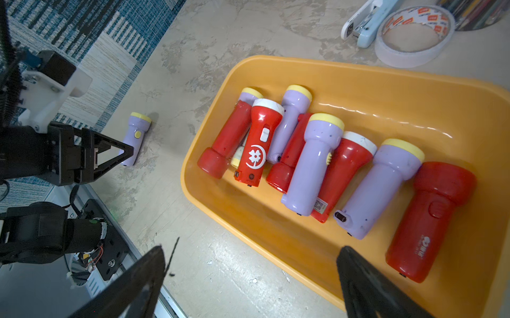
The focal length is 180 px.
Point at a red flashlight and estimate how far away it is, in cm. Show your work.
Pixel: (445, 183)
Edges: (396, 270), (454, 165)
Apparent size = sqrt((454 - 396)**2 + (270 - 165)**2) = 120 px
True size ~ 12.1 cm
Depth = focal length * true size / apparent size = 180 * 12.1 / 120 = 18.1 cm
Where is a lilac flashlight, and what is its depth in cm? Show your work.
Pixel: (324, 127)
Edges: (296, 212), (329, 114)
Apparent size = sqrt((329 - 296)**2 + (212 - 114)**2) = 103 px
True size ~ 12.4 cm
Depth = focal length * true size / apparent size = 180 * 12.4 / 103 = 21.7 cm
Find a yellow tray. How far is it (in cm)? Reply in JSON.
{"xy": [449, 114], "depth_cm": 21.4}
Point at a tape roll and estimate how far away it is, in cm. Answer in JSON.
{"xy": [431, 16], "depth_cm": 27.3}
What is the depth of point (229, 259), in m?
0.294
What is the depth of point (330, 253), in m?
0.243
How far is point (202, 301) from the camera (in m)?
0.289
